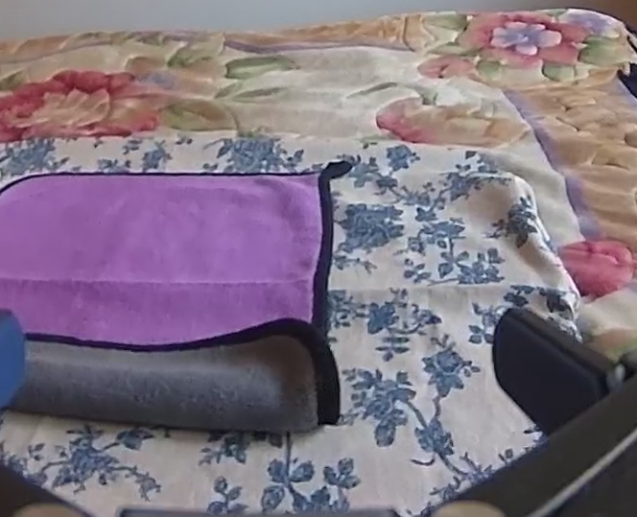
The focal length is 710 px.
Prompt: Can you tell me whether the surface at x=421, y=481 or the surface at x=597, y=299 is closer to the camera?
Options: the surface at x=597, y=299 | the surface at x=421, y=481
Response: the surface at x=421, y=481

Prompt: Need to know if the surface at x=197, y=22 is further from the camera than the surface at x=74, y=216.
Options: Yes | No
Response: Yes

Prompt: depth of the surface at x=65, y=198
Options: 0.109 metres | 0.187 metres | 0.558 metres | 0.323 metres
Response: 0.558 metres

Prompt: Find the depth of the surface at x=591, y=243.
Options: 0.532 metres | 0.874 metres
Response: 0.532 metres

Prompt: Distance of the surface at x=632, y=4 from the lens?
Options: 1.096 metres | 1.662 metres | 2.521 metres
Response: 1.662 metres

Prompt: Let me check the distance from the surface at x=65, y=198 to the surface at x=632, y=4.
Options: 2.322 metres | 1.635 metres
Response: 1.635 metres

